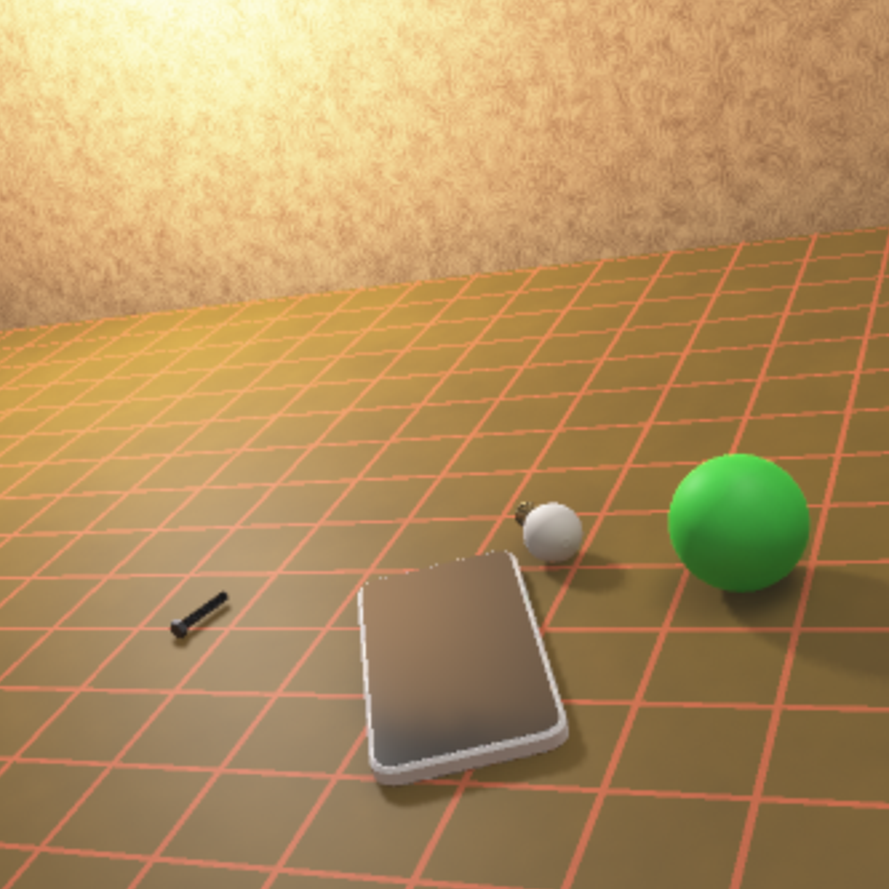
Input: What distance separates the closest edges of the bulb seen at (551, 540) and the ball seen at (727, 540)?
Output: Approximately 5.0 centimeters.
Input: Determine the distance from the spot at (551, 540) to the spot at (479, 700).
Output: Approximately 10.7 centimeters.
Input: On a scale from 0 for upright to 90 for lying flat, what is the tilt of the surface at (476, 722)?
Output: Approximately 90 degrees.
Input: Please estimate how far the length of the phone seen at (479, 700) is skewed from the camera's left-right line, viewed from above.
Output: Approximately 85 degrees.
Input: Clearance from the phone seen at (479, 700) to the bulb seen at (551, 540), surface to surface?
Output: Approximately 0.7 centimeters.
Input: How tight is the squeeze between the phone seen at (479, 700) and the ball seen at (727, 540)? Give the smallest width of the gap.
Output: Approximately 6.1 centimeters.
